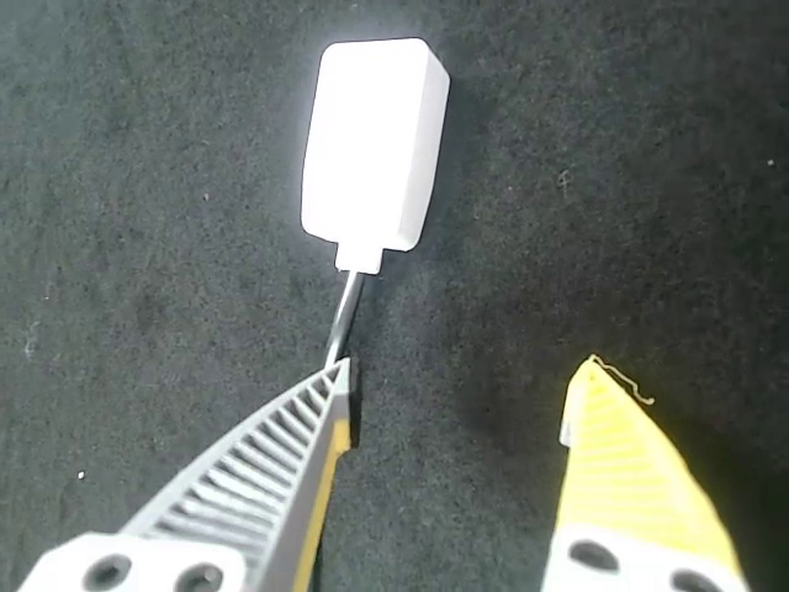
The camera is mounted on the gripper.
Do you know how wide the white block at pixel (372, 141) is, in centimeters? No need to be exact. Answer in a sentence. The white block at pixel (372, 141) is approximately 3 cm in width.
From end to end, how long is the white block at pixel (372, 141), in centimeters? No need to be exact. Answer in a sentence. Lengthwise, the white block at pixel (372, 141) comes in at around 6 cm.
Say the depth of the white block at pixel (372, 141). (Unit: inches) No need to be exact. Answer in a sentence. Seen from the camera, the white block at pixel (372, 141) lies at a depth of 5 in.
